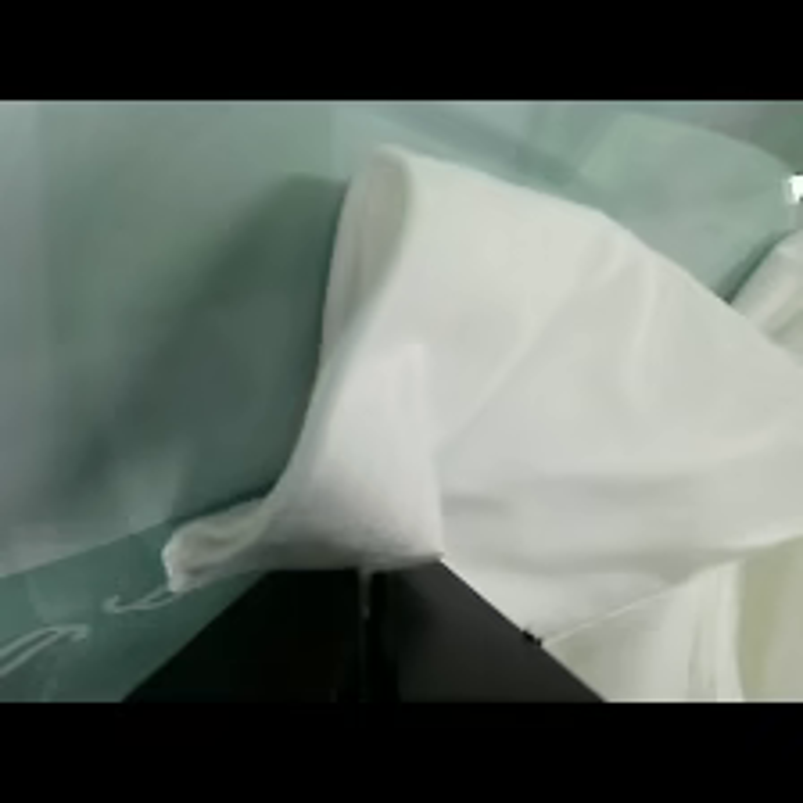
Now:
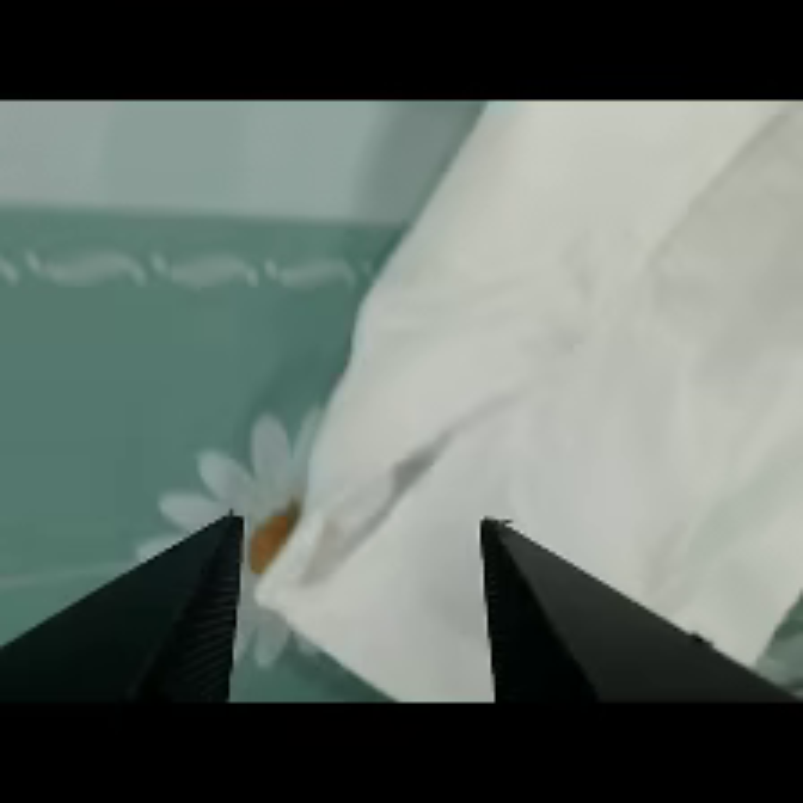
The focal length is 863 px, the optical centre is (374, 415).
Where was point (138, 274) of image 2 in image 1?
out of view
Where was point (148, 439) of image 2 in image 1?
out of view
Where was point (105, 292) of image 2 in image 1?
out of view
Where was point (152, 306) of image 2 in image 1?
out of view
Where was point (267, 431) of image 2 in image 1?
out of view
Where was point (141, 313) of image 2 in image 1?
out of view
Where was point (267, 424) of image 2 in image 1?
out of view
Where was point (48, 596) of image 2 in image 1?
out of view
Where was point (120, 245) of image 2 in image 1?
out of view
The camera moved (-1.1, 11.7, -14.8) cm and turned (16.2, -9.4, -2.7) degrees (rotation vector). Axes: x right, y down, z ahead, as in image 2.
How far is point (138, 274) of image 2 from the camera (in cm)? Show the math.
Match in image 1: out of view, so can't triangulate
Estimated depth ~ 25.8 cm
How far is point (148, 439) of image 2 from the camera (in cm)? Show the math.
Match in image 1: out of view, so can't triangulate
Estimated depth ~ 28.3 cm
